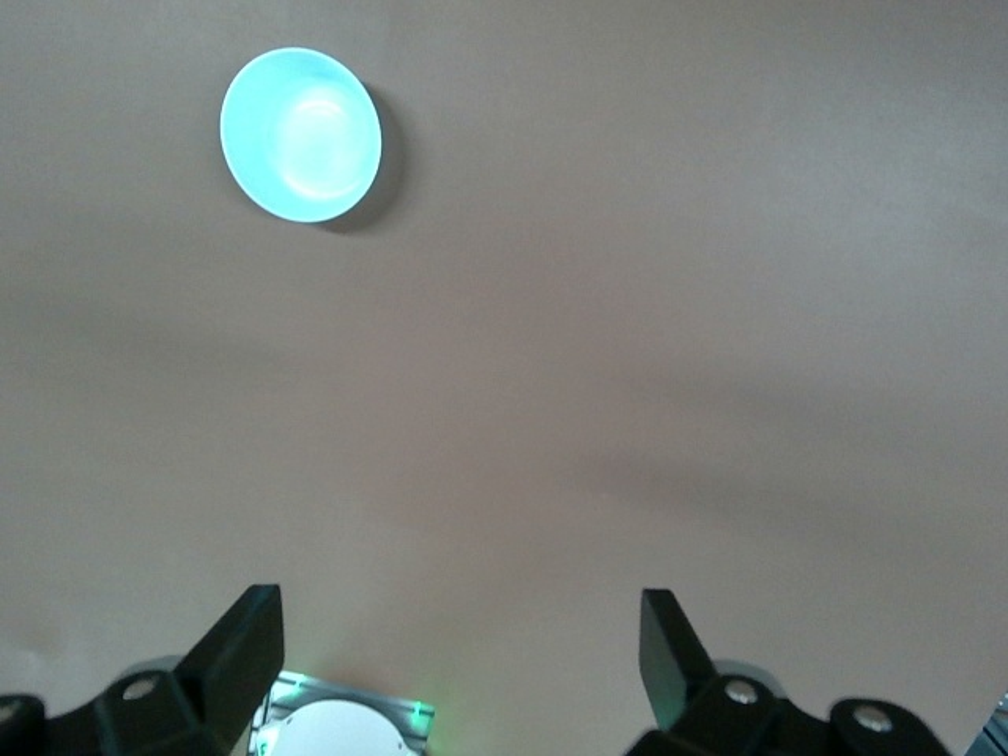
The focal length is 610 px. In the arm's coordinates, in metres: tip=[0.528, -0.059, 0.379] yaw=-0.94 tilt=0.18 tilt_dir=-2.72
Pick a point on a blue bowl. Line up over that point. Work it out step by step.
Blue bowl: pixel (300, 118)
Going straight down, the gripper lands at: (507, 320)
Error right in the picture ≈ -0.162 m
Error up in the picture ≈ 0.165 m
Picture right, in the arm's axes = (cos(yaw), sin(yaw)) = (cos(-0.94), sin(-0.94)) = (0.590, -0.808)
Picture up, in the arm's axes = (-sin(yaw), cos(yaw)) = (0.808, 0.590)
Move = error right × picture right + error up × picture up = -0.162 × (0.590, -0.808) + 0.165 × (0.808, 0.590) = (0.038, 0.228) m
Target = tip + move = (0.528, -0.059) + (0.038, 0.228) = (0.566, 0.169) m
Distance to move = √(0.038² + 0.228²) = 0.231 m
Lined up before moving (within 0.02 m)? 0.231 ≥ 0.02, so no
